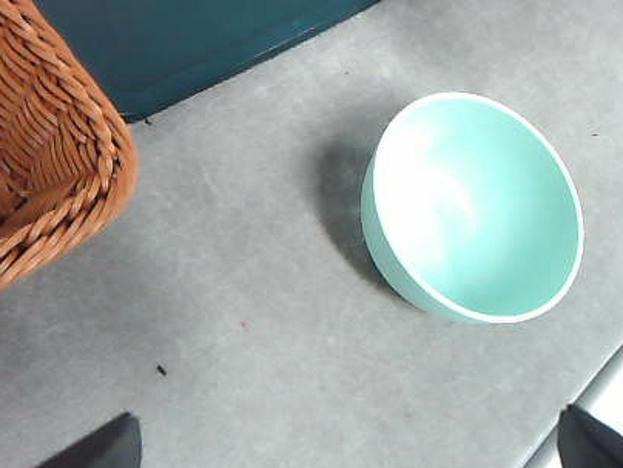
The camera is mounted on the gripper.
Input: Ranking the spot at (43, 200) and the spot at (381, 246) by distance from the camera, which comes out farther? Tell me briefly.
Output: Looks like the spot at (381, 246).
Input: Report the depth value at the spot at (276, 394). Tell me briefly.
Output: About 32.8 cm.
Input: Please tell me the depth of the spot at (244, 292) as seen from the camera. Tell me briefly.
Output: About 33.9 cm from the camera.
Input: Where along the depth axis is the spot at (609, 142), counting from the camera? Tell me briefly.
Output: 46.5 cm or so.
